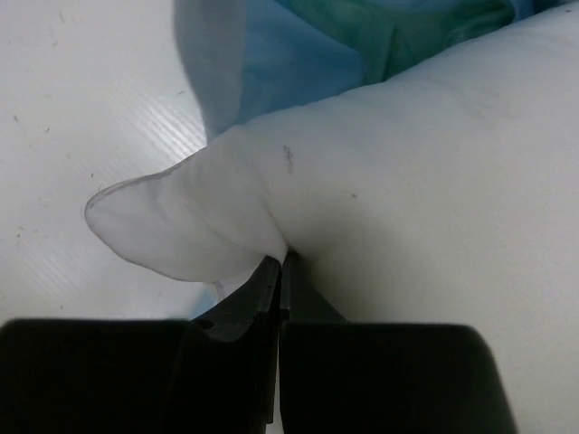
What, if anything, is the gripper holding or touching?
The gripper's dark fingers are pinching a piece of soft white fabric.
Less than 19 cm from the camera: is that where the spot at [194, 172] is? (yes/no)
yes
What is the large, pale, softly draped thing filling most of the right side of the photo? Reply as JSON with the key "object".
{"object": "white fabric"}
I want the one farther from the camera, the spot at [395, 149] or the spot at [271, 63].
spot at [271, 63]
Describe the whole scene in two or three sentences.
A dark two-fingered gripper reaches in from the bottom edge and pinches a large piece of white fabric, with one rounded flap sticking out to the left. Behind it are blue and green materials that look like cloth, next to a pale, speckled surface. The picture is a little blurry and dimly lit.
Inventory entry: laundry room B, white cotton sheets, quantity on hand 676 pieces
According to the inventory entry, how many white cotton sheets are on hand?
There are 676 pieces on hand.
